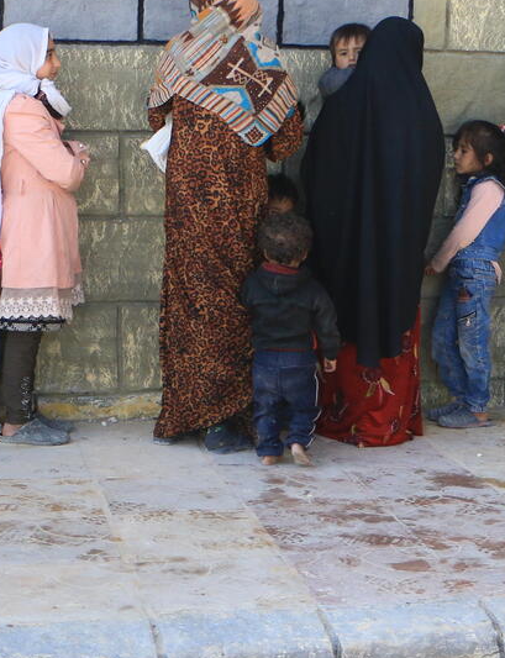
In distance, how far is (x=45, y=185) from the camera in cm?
503

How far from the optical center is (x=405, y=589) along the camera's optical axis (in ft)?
12.1

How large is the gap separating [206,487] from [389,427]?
2.97ft

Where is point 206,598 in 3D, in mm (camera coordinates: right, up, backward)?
(-113, -671, -3605)

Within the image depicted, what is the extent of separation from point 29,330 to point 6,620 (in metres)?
1.86

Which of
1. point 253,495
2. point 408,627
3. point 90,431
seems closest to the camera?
point 408,627

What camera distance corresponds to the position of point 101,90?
535 centimetres

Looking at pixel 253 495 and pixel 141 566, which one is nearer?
pixel 141 566

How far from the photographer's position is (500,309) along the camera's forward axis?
5.85 m

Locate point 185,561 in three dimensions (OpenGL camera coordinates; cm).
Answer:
(-18, -63, -391)

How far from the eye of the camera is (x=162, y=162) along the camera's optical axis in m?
5.14

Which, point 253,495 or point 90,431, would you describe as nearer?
point 253,495

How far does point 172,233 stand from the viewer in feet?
16.8

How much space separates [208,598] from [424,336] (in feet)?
7.90

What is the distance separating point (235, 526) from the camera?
4.24m

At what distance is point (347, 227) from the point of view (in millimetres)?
5187

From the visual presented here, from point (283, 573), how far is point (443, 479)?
1155mm

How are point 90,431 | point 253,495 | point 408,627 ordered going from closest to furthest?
point 408,627
point 253,495
point 90,431

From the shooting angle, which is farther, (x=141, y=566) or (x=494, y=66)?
(x=494, y=66)

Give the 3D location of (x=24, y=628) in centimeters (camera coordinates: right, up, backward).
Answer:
(-52, -69, -334)

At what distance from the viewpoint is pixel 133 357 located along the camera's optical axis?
5554mm

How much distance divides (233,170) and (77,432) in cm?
116

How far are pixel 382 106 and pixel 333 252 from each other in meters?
0.57
